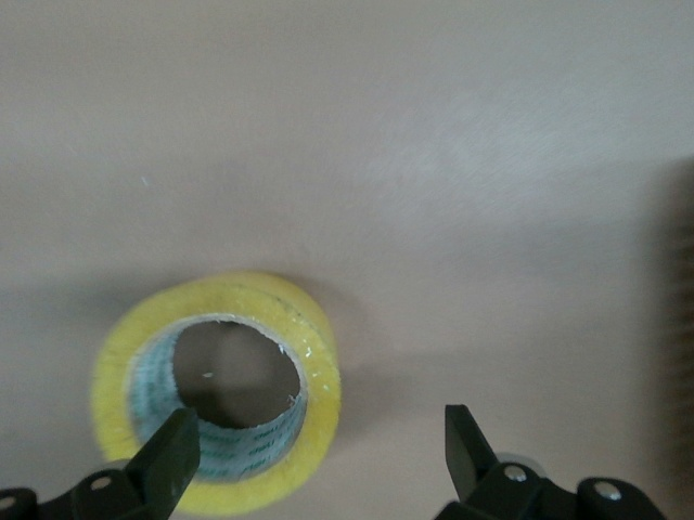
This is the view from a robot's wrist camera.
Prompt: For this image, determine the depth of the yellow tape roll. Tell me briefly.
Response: About 8 inches.

